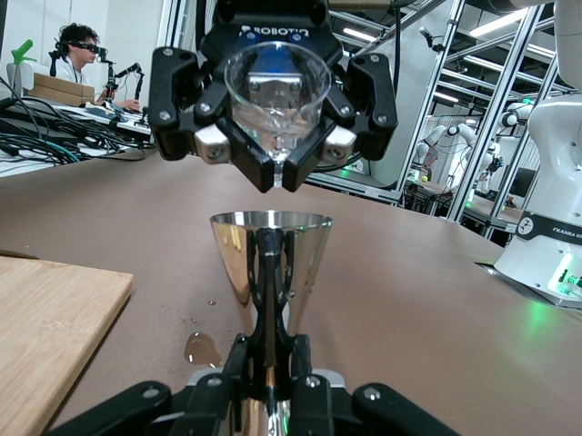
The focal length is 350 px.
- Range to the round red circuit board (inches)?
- This photo doesn't show any round red circuit board.
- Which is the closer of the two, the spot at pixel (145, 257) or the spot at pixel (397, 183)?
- The spot at pixel (145, 257), it seems.
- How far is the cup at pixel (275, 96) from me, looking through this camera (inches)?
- 8.0 inches.
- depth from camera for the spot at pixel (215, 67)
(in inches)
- Roughly 8.4 inches from the viewpoint.
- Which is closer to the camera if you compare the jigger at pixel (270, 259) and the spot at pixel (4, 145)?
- The jigger at pixel (270, 259) is in front.
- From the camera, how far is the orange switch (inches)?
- I can't tell, because I don't see any orange switch.
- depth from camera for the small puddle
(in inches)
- 11.3 inches from the camera.
